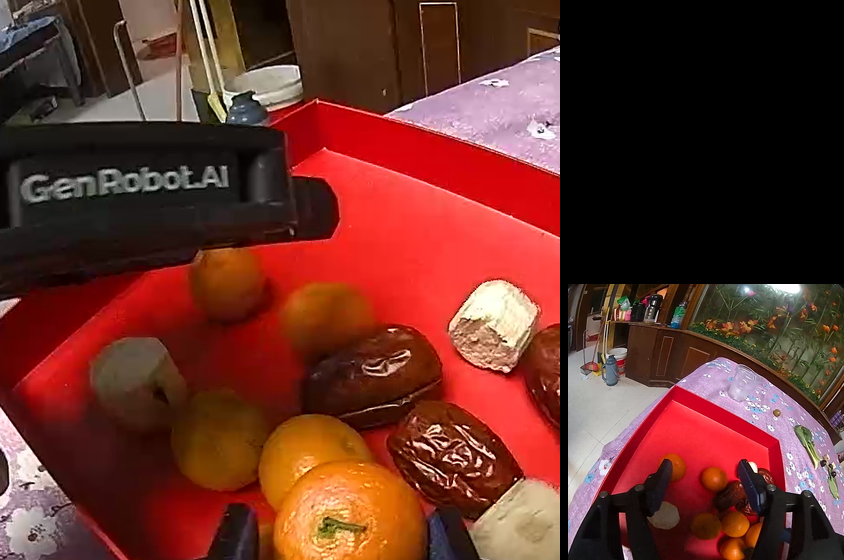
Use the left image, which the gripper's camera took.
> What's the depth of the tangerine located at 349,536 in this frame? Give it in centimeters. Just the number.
10.1
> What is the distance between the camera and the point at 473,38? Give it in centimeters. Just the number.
131.2
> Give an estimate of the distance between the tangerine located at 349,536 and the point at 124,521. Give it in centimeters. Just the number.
10.1
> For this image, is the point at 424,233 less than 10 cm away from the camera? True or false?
False
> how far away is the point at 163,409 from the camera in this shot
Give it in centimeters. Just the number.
18.7
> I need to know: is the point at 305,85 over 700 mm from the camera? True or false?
True
